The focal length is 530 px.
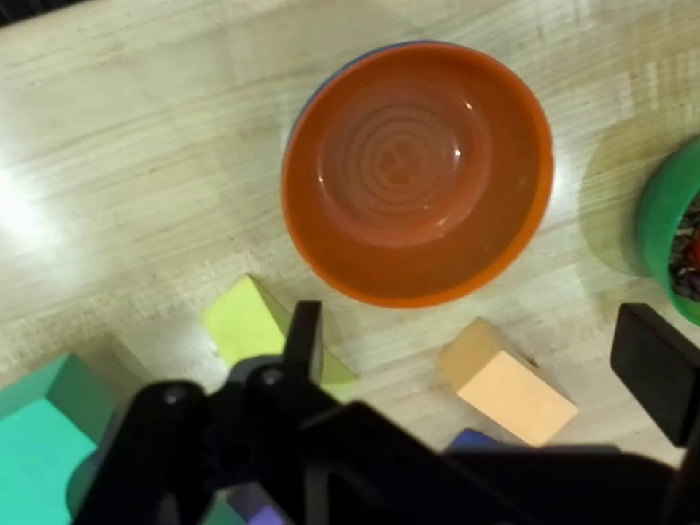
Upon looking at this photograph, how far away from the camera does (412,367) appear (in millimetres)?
339

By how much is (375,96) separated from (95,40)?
127 mm

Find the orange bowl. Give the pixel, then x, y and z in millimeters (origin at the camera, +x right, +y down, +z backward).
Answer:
[407,168], at (30, -49, -276)

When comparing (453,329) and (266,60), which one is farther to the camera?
(453,329)

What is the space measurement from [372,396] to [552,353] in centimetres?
12.2

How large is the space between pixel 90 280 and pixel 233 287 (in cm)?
7.3

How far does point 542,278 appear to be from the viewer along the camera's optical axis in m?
0.324

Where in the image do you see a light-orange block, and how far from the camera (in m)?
(519,398), 0.307 m

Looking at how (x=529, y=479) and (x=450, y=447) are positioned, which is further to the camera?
(x=450, y=447)

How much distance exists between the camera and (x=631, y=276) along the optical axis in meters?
0.332

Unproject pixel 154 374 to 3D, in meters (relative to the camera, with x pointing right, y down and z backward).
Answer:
(-0.114, 0.066, -0.318)

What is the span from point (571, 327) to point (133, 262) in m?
0.266

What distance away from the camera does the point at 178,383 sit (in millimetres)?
108

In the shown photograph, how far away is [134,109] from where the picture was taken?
25.4cm

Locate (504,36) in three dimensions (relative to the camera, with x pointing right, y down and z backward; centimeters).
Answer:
(7.6, -11.1, -26.0)

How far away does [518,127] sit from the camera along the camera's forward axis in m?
0.237

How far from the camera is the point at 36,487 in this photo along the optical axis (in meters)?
0.248

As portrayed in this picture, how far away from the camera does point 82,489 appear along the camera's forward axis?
270mm

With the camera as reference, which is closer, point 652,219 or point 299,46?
point 299,46
